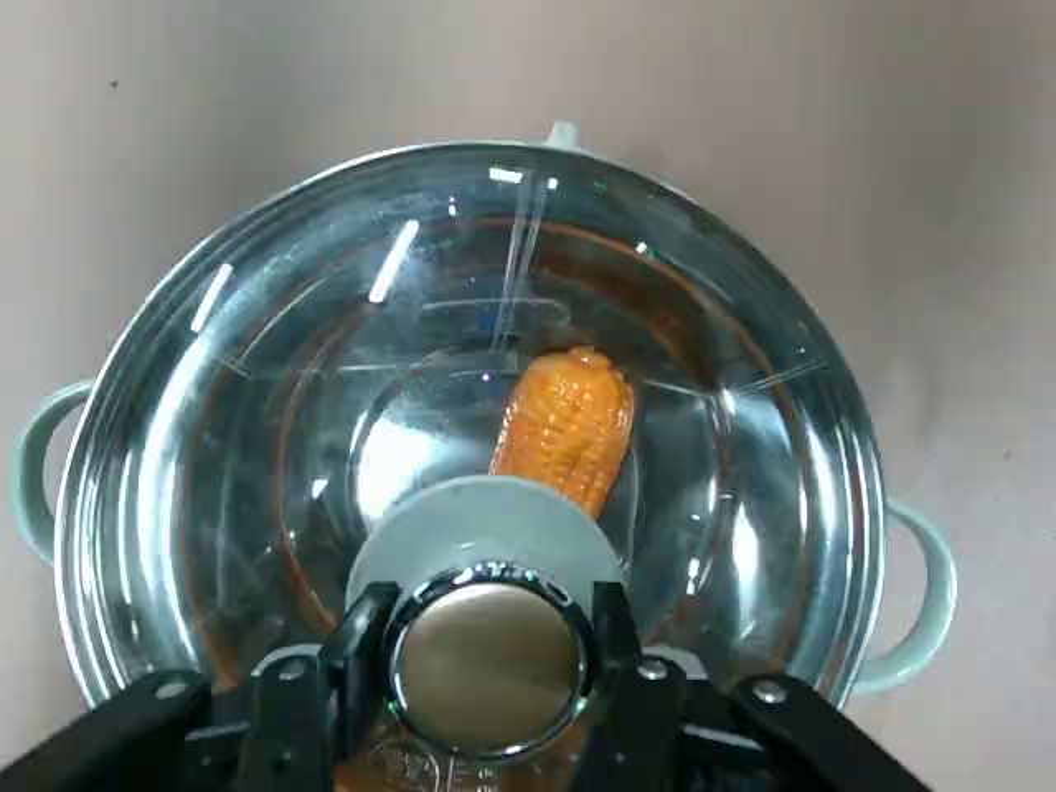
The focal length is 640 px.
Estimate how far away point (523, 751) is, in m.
0.130
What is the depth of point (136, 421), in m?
0.185
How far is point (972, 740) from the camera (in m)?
0.354
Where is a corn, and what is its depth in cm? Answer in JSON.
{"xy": [565, 424], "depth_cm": 24.1}
